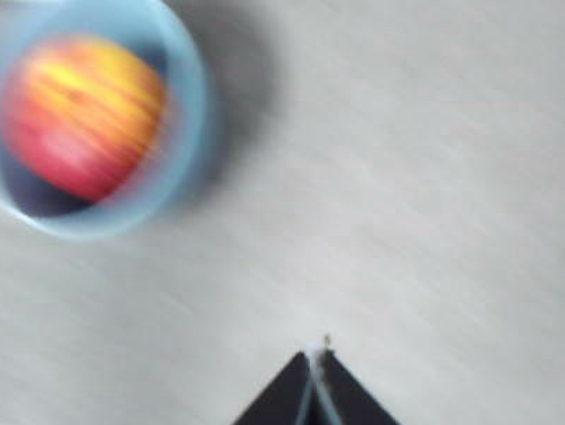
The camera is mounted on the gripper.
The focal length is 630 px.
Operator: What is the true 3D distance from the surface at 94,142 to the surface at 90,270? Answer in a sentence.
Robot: My estimate is 90 millimetres.
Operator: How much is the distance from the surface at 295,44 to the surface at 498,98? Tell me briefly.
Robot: Close to 106 millimetres.
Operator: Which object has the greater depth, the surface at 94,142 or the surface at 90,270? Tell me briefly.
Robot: the surface at 90,270
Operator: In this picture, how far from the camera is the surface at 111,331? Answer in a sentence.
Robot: It's roughly 337 millimetres from the lens.
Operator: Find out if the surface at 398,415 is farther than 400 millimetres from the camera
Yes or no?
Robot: no
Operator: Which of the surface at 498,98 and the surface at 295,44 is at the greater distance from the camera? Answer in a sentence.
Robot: The surface at 295,44 is further.
